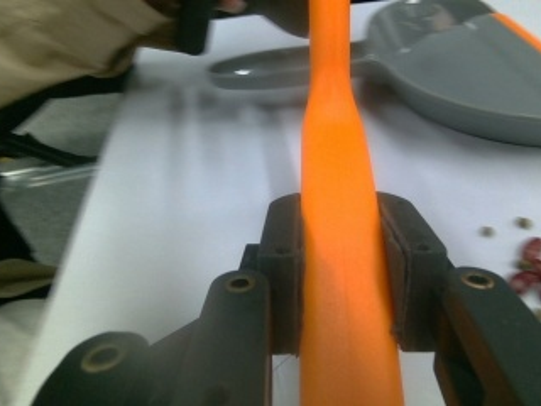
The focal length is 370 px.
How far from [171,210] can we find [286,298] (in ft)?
0.487

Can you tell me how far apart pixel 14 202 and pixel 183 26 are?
1.389 m

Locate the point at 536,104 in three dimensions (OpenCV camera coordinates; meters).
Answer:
(0.173, -0.064, 0.221)

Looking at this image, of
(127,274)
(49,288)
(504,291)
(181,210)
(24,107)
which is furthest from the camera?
(49,288)

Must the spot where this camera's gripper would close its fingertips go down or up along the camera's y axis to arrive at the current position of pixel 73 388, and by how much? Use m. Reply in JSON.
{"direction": "down", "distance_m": 0.018}

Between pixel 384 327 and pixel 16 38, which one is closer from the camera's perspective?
pixel 384 327

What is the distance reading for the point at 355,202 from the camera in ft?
0.300

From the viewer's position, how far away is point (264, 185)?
0.702 ft

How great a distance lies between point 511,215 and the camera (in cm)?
17.4

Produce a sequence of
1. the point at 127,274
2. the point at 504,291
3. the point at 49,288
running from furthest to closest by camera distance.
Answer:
1. the point at 49,288
2. the point at 127,274
3. the point at 504,291

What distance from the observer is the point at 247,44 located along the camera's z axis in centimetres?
34.2

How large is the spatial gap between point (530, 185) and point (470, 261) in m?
0.064

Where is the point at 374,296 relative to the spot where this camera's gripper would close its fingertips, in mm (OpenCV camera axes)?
(3, 12, -32)

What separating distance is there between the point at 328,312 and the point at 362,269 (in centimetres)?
1.3

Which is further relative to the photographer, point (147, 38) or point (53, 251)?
point (53, 251)

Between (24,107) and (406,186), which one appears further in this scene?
(24,107)

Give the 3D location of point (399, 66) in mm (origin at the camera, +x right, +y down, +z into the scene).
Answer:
(98, -103, 268)

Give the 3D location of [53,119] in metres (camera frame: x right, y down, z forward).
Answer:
(-0.921, -0.358, 1.651)

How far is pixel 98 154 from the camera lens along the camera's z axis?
1.428 meters

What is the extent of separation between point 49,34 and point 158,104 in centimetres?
7.6

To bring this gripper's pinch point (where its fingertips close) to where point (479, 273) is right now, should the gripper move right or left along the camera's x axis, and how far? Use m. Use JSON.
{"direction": "right", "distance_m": 0.021}

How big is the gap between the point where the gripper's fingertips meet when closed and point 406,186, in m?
0.104

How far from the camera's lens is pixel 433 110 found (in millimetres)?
214

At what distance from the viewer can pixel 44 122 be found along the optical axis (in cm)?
164.7

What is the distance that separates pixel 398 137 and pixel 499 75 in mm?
103

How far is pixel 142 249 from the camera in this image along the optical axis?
0.197 meters

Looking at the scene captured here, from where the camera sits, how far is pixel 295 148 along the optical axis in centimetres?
23.1
